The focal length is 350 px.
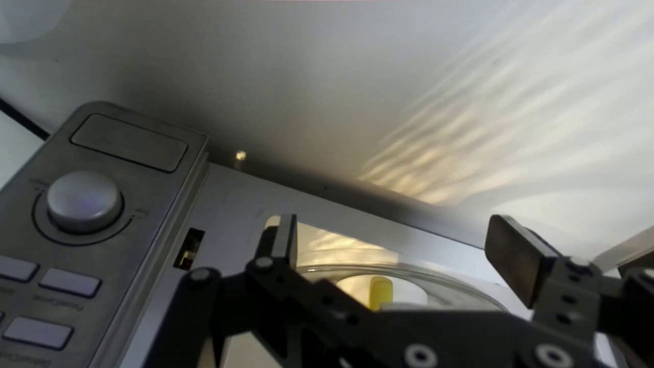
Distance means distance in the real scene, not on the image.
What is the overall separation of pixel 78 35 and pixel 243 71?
98 mm

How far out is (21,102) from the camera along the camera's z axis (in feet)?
0.834

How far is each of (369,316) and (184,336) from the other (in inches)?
1.74

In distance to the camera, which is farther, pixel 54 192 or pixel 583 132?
pixel 583 132

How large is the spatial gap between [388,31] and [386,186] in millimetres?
123

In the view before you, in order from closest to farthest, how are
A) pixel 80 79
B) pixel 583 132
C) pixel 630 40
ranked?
pixel 630 40 < pixel 583 132 < pixel 80 79

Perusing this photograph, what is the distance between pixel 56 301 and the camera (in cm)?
15.3

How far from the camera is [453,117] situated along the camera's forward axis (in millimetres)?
214

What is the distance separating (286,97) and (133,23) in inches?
3.66

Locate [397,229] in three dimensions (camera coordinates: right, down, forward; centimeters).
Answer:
(5.9, 3.6, 27.6)

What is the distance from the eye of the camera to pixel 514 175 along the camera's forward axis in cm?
24.4

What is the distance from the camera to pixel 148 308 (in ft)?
0.616

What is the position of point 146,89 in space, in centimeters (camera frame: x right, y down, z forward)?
(-11.5, -6.2, 22.9)

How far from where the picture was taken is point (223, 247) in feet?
0.725

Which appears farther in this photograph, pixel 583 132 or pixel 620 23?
pixel 583 132

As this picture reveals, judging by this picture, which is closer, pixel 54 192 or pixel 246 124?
pixel 54 192

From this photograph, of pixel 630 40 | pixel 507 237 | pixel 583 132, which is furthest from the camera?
pixel 583 132

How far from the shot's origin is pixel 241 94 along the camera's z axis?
0.729 feet

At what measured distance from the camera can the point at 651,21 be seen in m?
0.159

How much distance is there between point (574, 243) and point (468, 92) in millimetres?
189

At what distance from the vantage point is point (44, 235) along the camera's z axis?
0.166 meters

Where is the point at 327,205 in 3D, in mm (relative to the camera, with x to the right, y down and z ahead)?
(5, 17, 268)
